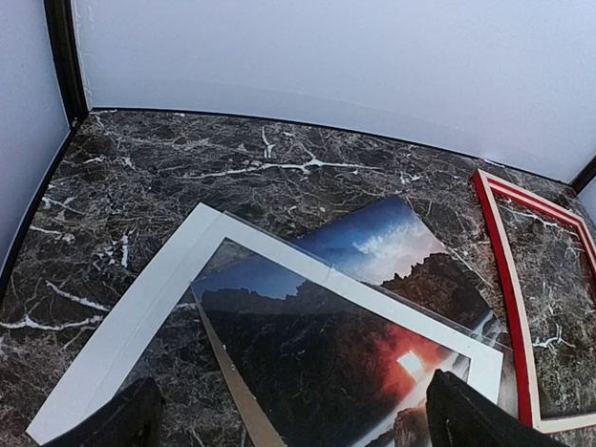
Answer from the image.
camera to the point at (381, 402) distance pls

26.6 centimeters

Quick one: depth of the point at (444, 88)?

48.2 centimeters

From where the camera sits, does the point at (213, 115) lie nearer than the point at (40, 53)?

no

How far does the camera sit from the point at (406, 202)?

44.6 centimeters

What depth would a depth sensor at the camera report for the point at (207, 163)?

40.4 centimeters

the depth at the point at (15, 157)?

30.3 centimeters

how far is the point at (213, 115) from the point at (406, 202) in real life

32.4 centimeters

